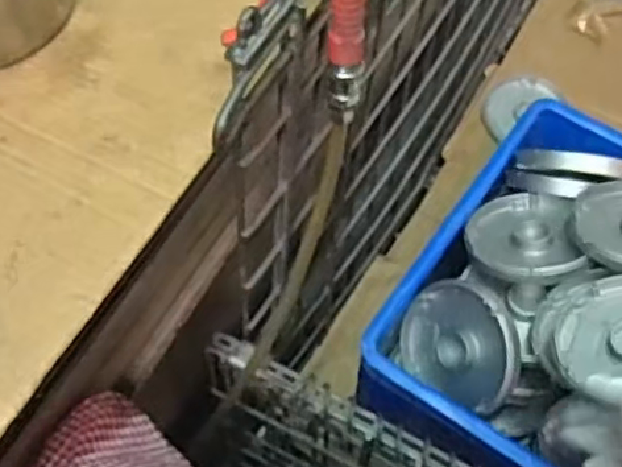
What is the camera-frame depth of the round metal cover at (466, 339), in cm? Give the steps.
Edge pixels: (404, 313), (518, 384)
True size parallel to the image plane: about 13.8 cm
Size in pixels = sqrt((518 - 404)^2 + (384 - 313)^2) = 134 px
Focal length: about 830 px
Depth = focal length * true size / size in pixels = 830 * 13.8 / 134 = 85.5 cm
